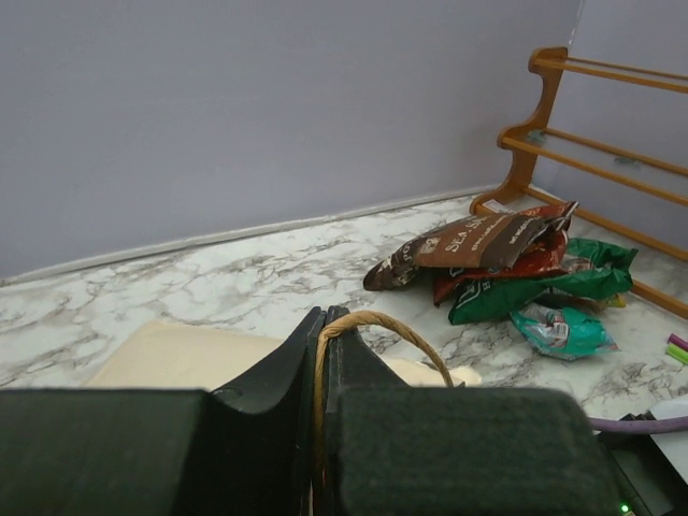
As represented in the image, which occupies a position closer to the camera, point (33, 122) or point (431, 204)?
point (33, 122)

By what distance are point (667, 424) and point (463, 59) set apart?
0.74 metres

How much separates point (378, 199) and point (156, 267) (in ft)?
1.49

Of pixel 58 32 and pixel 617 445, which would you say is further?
pixel 58 32

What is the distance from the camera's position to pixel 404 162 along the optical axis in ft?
2.85

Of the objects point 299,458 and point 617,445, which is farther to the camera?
point 617,445

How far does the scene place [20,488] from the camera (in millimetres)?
29

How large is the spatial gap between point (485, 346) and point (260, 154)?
482 millimetres

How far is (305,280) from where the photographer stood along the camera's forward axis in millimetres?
668

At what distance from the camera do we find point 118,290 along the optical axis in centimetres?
62.9

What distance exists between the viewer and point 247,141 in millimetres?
712

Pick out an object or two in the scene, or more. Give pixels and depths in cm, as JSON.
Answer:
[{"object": "Sea Salt bag", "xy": [473, 242], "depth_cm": 53.5}]

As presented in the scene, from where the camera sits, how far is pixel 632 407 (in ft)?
1.59

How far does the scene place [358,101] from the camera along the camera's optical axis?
2.483 feet

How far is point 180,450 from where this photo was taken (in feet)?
0.10

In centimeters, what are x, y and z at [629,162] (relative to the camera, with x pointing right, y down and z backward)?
(49.3, -17.7, -73.1)

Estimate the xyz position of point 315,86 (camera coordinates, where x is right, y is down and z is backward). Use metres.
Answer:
(-0.055, -0.300, -0.710)

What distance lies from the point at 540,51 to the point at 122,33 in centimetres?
67.2
